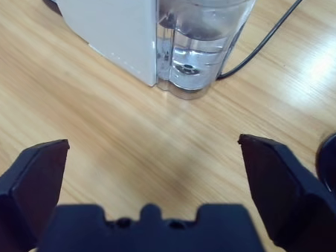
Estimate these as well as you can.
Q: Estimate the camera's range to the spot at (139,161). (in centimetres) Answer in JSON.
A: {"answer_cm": 28.0}
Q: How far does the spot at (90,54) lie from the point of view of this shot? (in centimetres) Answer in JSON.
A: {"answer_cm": 34.5}
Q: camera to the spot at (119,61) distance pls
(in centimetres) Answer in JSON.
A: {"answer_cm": 32.1}
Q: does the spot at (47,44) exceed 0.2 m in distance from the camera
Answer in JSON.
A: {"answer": true}
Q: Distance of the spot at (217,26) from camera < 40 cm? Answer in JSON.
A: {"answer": true}
